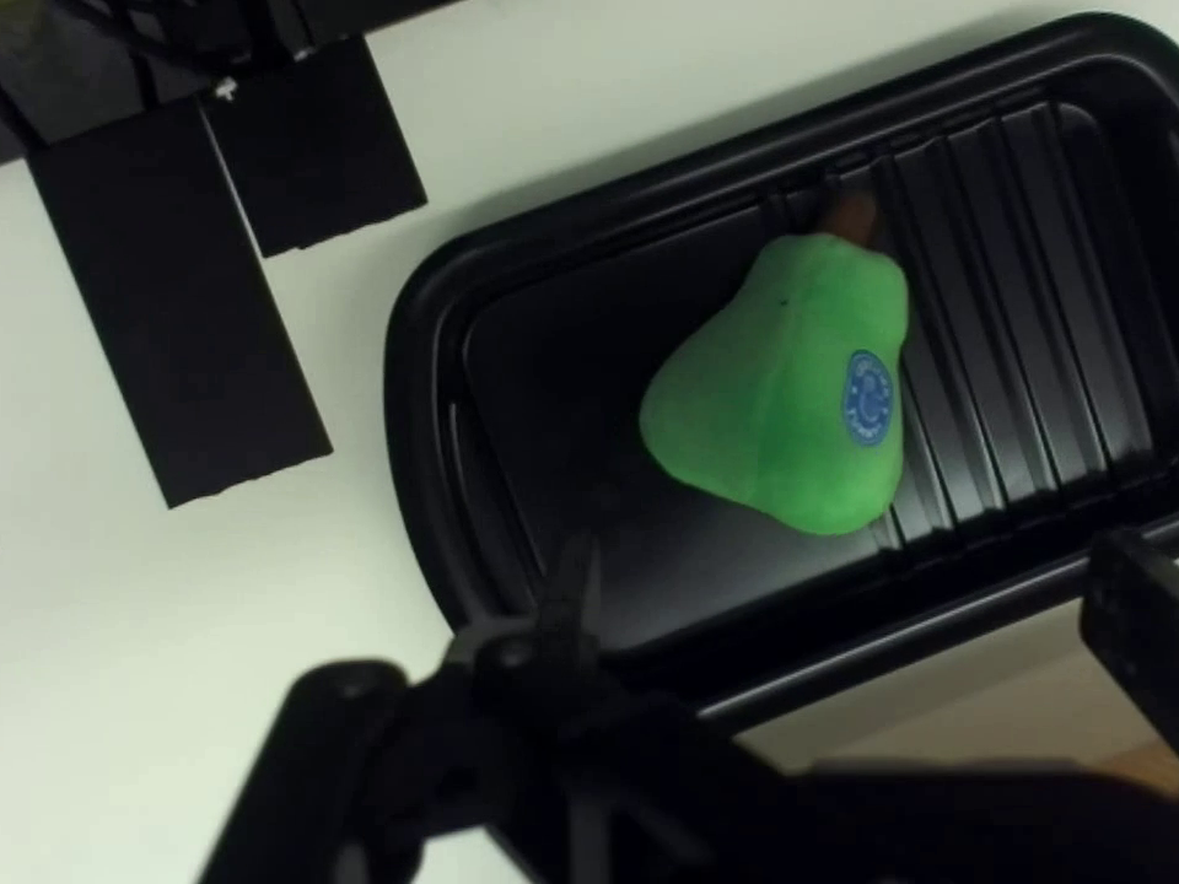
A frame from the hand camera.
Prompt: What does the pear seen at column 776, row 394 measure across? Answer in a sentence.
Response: That'd be about 7.5 cm.

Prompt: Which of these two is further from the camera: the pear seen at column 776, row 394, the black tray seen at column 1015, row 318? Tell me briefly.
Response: The black tray, by depth.

